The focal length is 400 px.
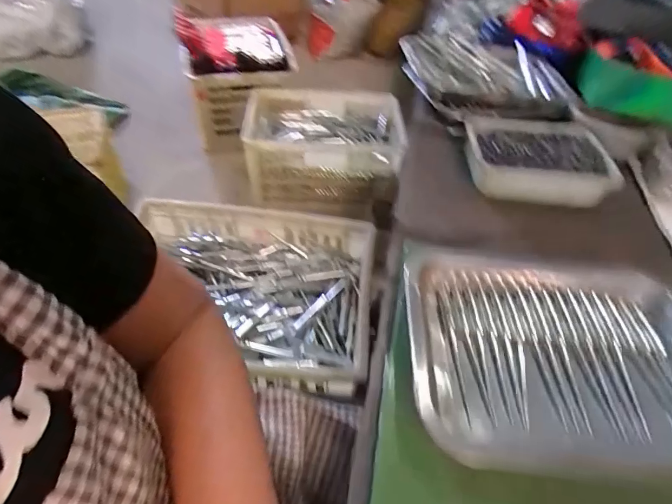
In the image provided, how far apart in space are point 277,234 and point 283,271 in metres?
0.091

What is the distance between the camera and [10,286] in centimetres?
16.2

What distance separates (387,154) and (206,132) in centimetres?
67.7

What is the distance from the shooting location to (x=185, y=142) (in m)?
1.498

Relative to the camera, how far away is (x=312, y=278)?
83.8 centimetres

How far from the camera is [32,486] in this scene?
0.526ft

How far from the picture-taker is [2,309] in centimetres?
16.0

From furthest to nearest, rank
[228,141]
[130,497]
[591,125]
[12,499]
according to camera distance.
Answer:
[228,141] > [591,125] > [130,497] > [12,499]

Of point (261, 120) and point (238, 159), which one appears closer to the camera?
point (261, 120)

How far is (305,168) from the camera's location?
3.918 ft

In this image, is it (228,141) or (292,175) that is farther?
(228,141)

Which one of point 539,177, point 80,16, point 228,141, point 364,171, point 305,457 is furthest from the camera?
point 80,16

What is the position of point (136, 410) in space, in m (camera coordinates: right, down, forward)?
(-0.107, 0.085, 0.215)

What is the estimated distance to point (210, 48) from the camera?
51.98 inches

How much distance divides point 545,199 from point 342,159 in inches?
29.59

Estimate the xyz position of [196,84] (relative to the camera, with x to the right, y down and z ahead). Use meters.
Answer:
(-0.448, -0.538, 1.287)

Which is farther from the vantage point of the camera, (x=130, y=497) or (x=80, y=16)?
(x=80, y=16)

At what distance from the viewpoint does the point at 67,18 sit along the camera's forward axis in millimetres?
1843

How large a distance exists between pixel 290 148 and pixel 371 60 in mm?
1038

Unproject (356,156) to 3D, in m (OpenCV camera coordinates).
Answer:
(0.061, -0.282, 1.185)

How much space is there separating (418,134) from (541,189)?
22.1 centimetres

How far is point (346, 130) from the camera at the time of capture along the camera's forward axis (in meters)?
1.274

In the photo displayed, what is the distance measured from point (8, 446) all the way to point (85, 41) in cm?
230.8
